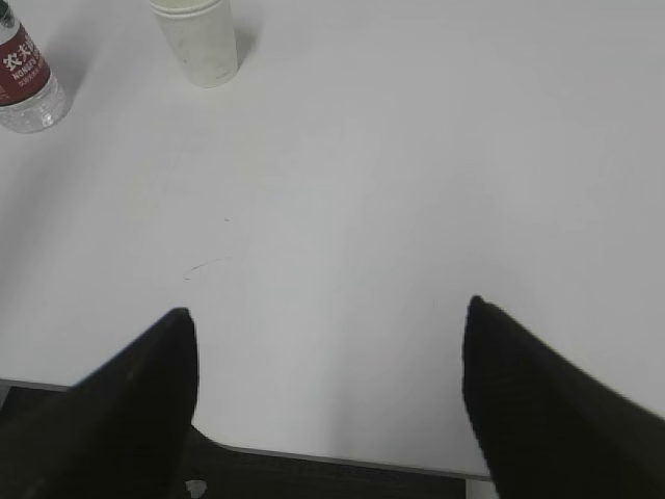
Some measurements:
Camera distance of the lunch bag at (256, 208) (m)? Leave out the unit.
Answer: Not found
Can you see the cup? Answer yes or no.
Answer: Yes
